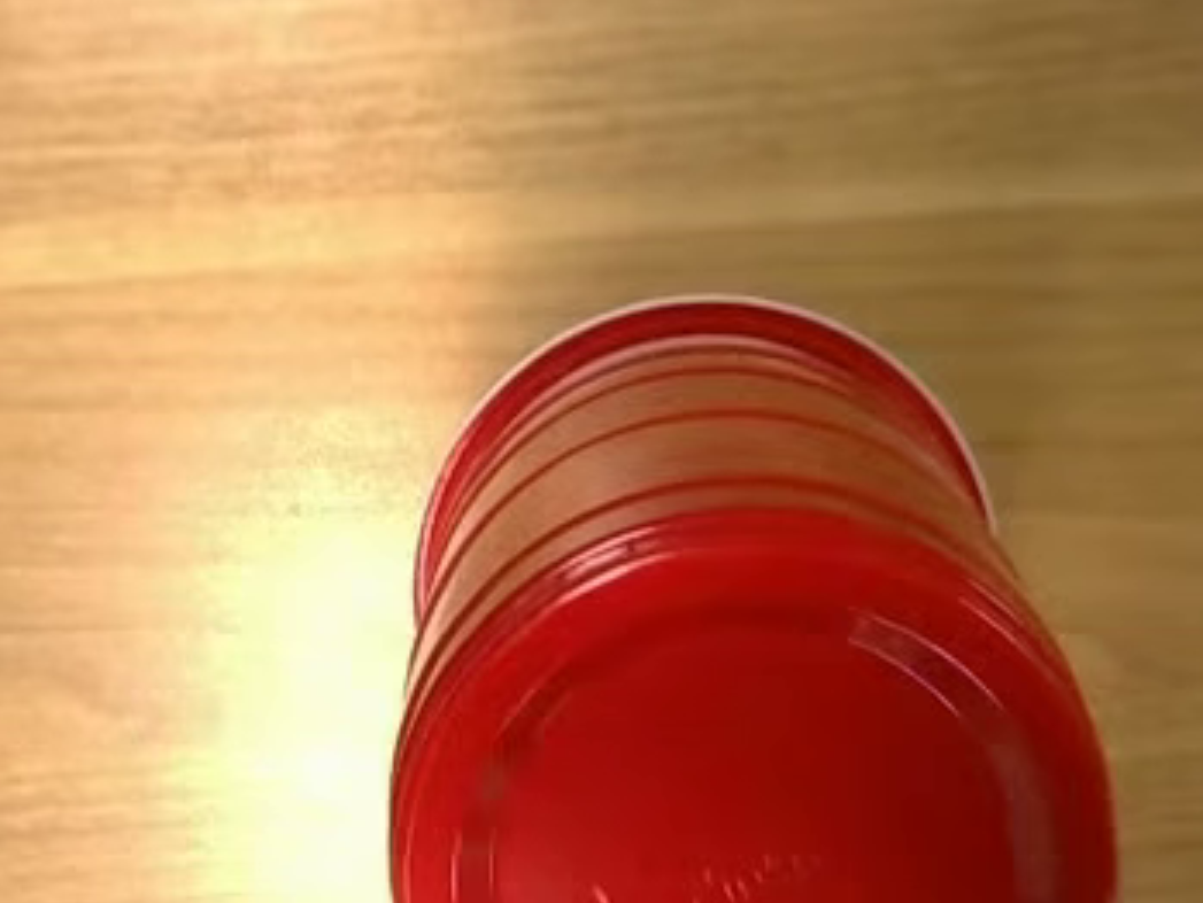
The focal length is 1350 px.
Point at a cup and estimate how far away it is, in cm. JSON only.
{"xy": [753, 835], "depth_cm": 11.1}
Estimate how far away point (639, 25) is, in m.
0.21
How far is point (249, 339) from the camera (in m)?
0.22
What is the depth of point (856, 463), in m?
0.12
